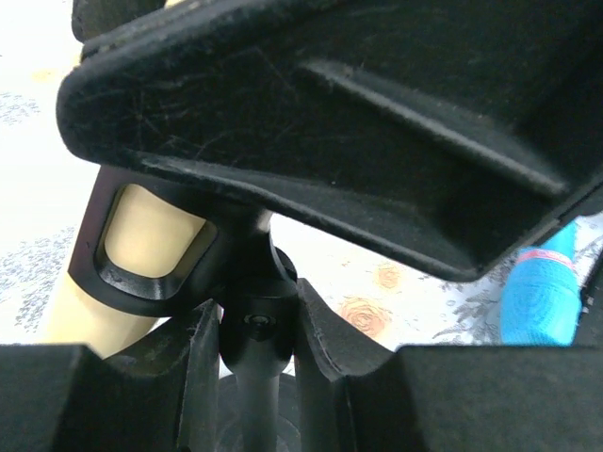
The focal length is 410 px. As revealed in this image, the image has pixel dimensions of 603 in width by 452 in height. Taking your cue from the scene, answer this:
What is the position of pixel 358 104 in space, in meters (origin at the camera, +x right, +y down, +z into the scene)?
(0.008, -0.018, 0.062)

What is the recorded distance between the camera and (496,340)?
29.6 centimetres

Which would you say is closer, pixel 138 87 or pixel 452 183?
pixel 138 87

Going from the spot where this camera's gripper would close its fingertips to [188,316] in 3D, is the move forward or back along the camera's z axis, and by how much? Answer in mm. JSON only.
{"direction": "back", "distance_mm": 48}

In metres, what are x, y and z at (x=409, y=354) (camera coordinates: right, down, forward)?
(0.010, 0.012, 0.039)

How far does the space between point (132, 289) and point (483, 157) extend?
0.074 m

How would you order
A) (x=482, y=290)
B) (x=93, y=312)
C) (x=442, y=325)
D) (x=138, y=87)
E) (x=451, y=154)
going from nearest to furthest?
(x=138, y=87) → (x=451, y=154) → (x=93, y=312) → (x=442, y=325) → (x=482, y=290)

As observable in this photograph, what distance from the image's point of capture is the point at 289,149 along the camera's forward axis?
65 mm

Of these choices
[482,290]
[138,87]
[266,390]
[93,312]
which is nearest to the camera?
[138,87]

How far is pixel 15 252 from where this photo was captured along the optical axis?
0.290 m

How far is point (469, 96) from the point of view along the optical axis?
0.067 meters

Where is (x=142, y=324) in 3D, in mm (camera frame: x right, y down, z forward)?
(-40, 25, 98)

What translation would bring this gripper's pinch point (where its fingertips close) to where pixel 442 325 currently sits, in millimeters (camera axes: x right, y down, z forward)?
(115, 51, 150)

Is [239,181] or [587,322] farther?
[587,322]

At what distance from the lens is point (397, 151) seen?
0.230ft

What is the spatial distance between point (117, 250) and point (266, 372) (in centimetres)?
6.2

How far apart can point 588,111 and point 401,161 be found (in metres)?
0.027

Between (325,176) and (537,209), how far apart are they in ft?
0.116

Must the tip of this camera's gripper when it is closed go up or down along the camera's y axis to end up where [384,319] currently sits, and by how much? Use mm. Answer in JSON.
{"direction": "down", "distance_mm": 47}

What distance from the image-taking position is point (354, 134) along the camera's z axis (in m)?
0.065

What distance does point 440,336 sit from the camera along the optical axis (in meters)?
0.293

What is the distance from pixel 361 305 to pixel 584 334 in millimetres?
160

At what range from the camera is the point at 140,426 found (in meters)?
0.048

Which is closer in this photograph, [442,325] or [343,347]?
[343,347]

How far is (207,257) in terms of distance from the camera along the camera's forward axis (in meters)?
0.090

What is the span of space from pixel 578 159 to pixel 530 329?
235 millimetres

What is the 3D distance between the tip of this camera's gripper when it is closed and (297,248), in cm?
17.3
